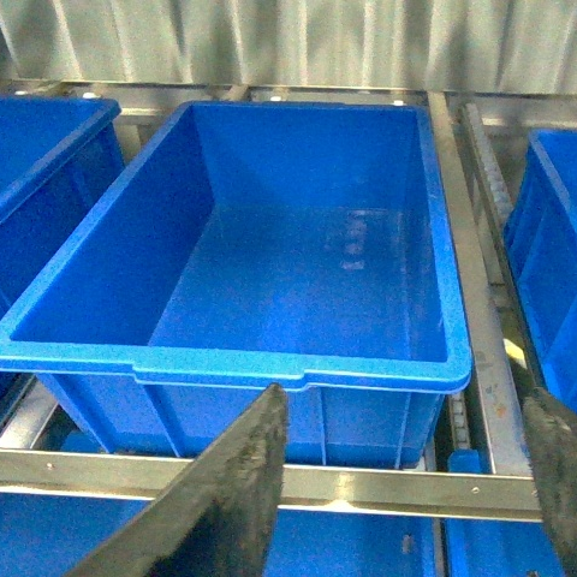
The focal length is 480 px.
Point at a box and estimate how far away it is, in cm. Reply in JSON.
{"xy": [299, 289], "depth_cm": 62.8}
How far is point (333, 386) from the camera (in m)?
0.332
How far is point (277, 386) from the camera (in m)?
0.099
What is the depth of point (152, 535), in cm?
6.1
